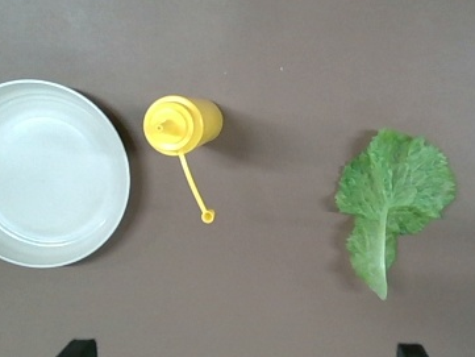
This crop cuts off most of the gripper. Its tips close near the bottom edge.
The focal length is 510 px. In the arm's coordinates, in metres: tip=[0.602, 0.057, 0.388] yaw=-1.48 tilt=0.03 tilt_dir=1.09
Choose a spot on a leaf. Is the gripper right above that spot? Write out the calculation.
Leaf: pixel (396, 186)
Spot straight below the gripper: (279, 187)
Offset right in the image ≈ 0.123 m
Offset up in the image ≈ 0.003 m
Image right, in the arm's axes = (cos(yaw), sin(yaw)) = (cos(-1.48), sin(-1.48)) = (0.091, -0.996)
Image up, in the arm's axes = (-sin(yaw), cos(yaw)) = (0.996, 0.091)
Move = offset right × image right + offset up × image up = 0.123 × (0.091, -0.996) + 0.003 × (0.996, 0.091) = (0.014, -0.122) m
New position = tip + move = (0.602, 0.057) + (0.014, -0.122) = (0.616, -0.065) m
Length of the move = √(0.014² + (-0.122)²) = 0.123 m
Lined up (within 0.02 m)? 0.123 ≥ 0.02, so no
